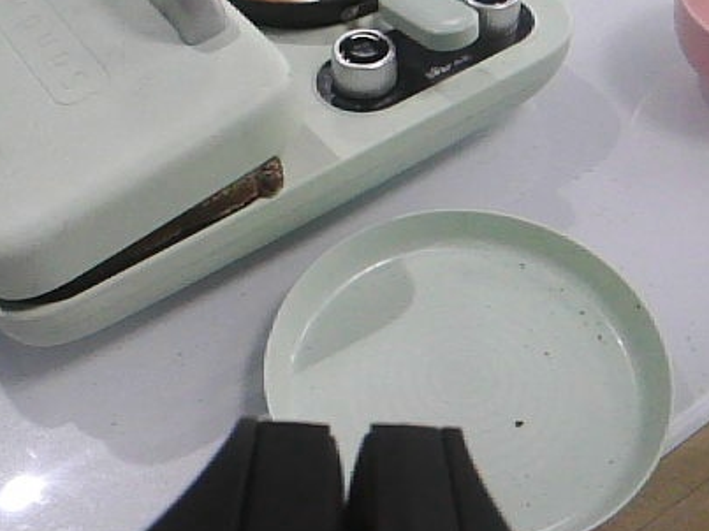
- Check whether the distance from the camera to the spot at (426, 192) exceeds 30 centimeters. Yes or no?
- Yes
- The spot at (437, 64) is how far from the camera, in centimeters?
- 46.7 centimeters
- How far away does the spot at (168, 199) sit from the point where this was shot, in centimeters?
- 37.5 centimeters
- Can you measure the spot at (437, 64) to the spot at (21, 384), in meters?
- 0.269 meters
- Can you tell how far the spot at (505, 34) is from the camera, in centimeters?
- 48.1 centimeters
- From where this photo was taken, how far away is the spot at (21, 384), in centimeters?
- 41.9 centimeters
